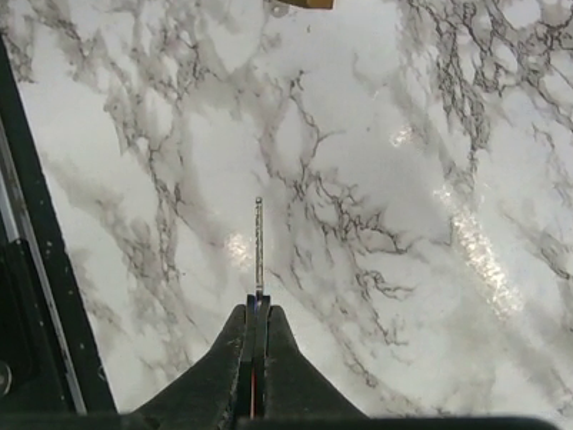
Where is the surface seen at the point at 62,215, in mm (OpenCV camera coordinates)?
(-176, 0, 438)

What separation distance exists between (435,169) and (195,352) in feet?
0.645

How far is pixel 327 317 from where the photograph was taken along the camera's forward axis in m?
0.349

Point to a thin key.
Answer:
(259, 249)

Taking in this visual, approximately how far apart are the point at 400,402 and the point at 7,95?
413 mm

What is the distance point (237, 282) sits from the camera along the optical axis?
375mm

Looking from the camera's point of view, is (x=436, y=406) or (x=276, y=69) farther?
(x=276, y=69)

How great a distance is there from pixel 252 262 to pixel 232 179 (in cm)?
6.2

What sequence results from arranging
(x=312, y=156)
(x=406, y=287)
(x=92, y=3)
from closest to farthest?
(x=406, y=287)
(x=312, y=156)
(x=92, y=3)

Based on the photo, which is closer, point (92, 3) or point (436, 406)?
point (436, 406)

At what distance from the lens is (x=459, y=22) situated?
36.9 centimetres

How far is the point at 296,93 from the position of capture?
0.395 metres

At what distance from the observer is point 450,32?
1.210 ft

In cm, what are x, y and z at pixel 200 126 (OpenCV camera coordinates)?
(-6.3, -6.4, 41.5)

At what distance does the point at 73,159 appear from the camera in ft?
1.468

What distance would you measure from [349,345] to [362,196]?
94mm

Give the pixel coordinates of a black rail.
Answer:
[39,257]

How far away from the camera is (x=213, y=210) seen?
0.395 meters

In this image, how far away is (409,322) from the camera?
332mm
